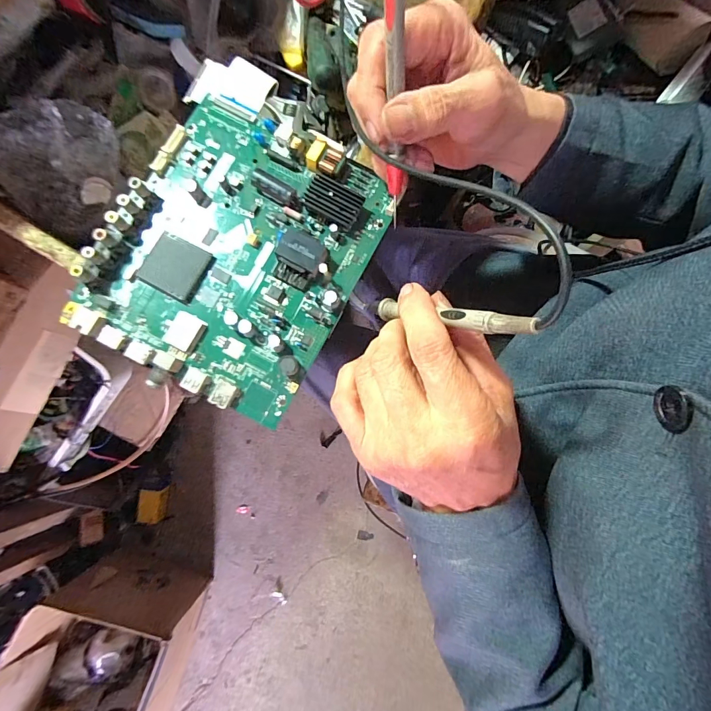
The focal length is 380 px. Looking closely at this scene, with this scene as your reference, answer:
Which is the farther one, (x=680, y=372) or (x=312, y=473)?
(x=312, y=473)

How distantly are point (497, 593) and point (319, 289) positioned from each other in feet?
0.723

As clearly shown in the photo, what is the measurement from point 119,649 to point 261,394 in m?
0.893

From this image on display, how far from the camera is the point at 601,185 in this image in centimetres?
29.4

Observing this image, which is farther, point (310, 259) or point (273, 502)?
point (273, 502)

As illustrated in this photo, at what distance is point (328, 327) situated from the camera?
0.267 m

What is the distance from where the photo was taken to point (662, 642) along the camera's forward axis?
0.490 ft

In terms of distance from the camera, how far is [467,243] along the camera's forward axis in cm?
49.5

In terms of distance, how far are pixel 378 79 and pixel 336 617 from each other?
41.59 inches

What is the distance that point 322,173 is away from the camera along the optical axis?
26.8 centimetres

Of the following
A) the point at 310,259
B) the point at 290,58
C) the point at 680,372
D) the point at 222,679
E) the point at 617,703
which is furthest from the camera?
the point at 222,679

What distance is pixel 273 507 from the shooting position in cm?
95.5

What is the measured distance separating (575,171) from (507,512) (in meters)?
0.251

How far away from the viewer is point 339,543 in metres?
0.943

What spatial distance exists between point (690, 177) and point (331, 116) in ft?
1.063

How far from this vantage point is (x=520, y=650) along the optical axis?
225mm

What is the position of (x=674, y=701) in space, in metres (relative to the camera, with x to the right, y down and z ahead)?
(0.118, 0.128, 0.140)

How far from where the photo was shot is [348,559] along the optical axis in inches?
36.84

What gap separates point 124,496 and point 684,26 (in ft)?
4.307

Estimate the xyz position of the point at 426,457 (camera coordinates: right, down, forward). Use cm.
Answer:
(3.3, 4.8, 17.7)

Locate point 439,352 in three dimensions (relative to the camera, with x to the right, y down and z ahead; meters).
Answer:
(0.039, -0.001, 0.176)

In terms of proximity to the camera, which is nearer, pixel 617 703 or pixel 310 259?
pixel 617 703

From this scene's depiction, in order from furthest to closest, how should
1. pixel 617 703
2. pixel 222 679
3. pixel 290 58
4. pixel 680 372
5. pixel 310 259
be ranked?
pixel 222 679
pixel 290 58
pixel 310 259
pixel 680 372
pixel 617 703
